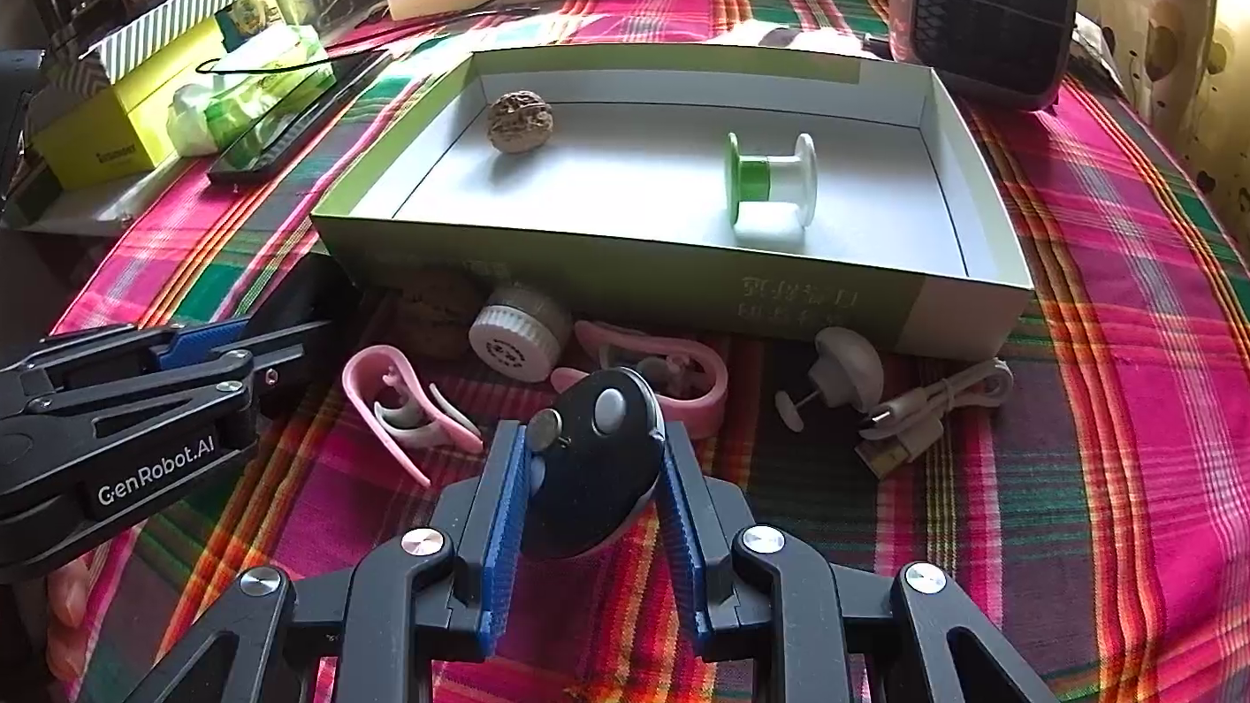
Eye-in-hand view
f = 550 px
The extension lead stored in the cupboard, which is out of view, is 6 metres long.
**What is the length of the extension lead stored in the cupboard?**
The extension lead is stated to be 6 metres long.

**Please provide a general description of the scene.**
A tabletop covered with a brightly coloured plaid cloth holds an assortment of small household objects, several of them lined up in front of a shallow tray. Two black grippers with blue pads are visible, and one of them is positioned around a dark oval item. Further items are placed towards the rear of the table.

**Given the white knob at (842, 366) and the box at (675, 273), return the one closer to the camera. Format: JSON**
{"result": "white knob"}

**Looking at this picture, how long is the black oval remote at (594, 472)? Report lengths in centimetres. Format: JSON**
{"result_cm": 3.9}

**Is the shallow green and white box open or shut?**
The shallow green and white box is open at the top.

**How far does the black oval remote at (594, 472) lie from the point of view of this shot? Report lengths in centimetres. Format: JSON**
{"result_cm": 10.7}

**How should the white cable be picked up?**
It should be grasped gently around its bundled middle, so that the connectors are not strained.

